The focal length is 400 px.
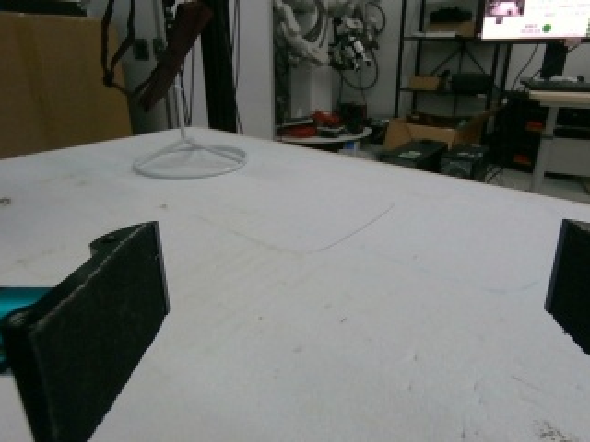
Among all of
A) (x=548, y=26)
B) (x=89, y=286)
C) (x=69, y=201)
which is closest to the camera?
(x=89, y=286)

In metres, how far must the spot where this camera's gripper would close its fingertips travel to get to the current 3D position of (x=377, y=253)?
0.18

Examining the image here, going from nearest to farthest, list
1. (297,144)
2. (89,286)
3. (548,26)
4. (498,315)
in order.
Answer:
(89,286)
(498,315)
(548,26)
(297,144)

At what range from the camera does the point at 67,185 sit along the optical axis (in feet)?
1.43

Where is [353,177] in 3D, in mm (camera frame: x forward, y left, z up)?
(441, -65, 48)

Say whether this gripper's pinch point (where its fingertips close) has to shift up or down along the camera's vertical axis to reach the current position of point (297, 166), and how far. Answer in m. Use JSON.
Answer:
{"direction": "up", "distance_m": 0.072}

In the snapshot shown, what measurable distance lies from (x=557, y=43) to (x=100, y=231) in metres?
1.67

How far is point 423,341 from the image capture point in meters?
0.20

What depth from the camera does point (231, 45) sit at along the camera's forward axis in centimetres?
146.1

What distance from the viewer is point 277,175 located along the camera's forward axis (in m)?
0.45

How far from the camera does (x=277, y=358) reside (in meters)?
0.19

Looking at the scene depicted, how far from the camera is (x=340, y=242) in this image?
299 mm

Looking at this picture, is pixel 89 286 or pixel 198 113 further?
pixel 198 113

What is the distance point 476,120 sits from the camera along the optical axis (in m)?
2.42

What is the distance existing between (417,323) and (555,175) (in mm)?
2569

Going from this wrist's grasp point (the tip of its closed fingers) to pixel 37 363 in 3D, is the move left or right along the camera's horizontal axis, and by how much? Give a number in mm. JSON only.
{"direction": "left", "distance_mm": 48}

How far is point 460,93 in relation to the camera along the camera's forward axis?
2.73 m

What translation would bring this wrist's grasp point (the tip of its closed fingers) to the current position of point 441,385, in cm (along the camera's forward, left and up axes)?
(5.9, -5.0, -6.6)

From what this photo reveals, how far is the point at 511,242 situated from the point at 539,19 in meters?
1.50

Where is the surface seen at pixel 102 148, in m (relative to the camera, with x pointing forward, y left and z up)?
(0.584, 0.275, 0.104)

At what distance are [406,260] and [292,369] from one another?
12.4cm

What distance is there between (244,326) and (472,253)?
0.17 m

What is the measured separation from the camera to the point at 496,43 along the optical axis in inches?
58.62

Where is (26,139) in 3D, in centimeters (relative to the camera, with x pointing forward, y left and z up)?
(164.8, 107.4, 32.9)

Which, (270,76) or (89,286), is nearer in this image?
(89,286)

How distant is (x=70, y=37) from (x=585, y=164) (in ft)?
7.07

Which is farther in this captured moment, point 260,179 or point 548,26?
point 548,26
